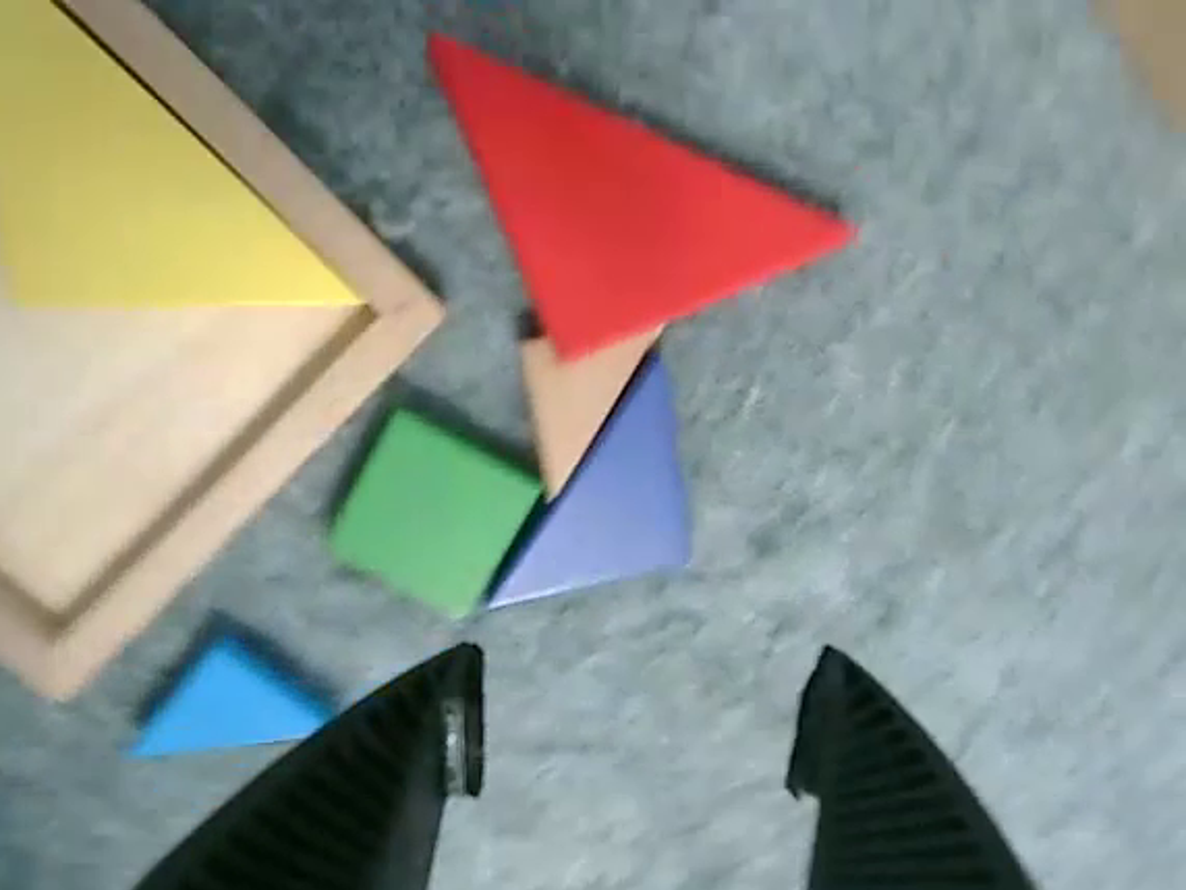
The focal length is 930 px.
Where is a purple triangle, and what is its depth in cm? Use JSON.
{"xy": [616, 523], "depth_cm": 20.6}
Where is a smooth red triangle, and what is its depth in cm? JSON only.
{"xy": [631, 229], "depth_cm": 19.0}
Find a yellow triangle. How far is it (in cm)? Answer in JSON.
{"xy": [119, 212], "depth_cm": 18.4}
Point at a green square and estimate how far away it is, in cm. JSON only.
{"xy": [432, 513], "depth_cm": 20.3}
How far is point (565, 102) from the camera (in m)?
0.19
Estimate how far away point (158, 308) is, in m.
0.20
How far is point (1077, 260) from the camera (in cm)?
21.3
